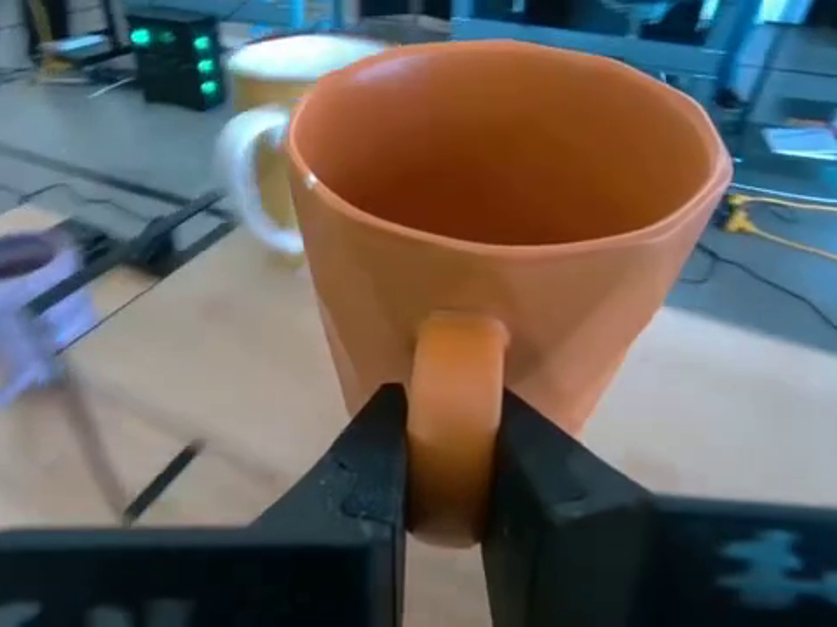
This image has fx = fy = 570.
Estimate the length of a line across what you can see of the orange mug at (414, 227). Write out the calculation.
Real size: about 7.7 cm
Edge pixels: (285, 144), (621, 359)
Size in the image = sqrt((621 - 285)^2 + (359 - 144)^2) = 399 px
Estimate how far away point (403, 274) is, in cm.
9.4
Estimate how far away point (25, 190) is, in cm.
236.9
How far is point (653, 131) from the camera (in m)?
0.125
